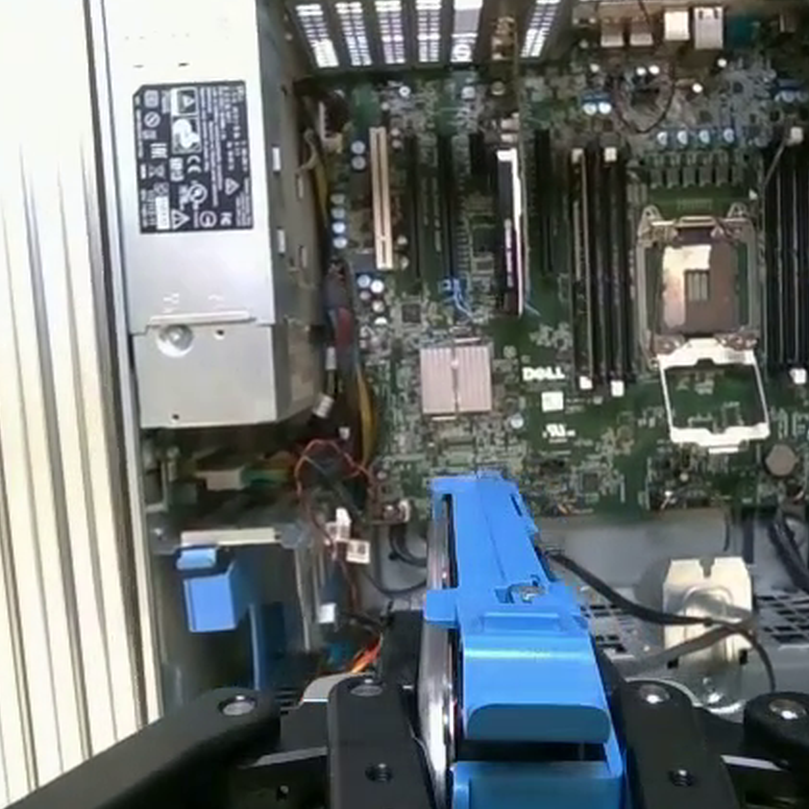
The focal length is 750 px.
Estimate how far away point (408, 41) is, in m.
0.424
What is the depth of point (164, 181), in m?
0.328
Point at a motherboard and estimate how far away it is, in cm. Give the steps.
Position in the image: (583, 246)
Edges: (574, 59), (592, 512)
Apparent size = √((592 − 574)² + (512 − 59)²) = 453 px
True size ≈ 28.6 cm
Distance = focal length × true size ÷ apparent size = 750 × 28.6 ÷ 453 = 47.4 cm
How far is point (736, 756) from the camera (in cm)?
10.1
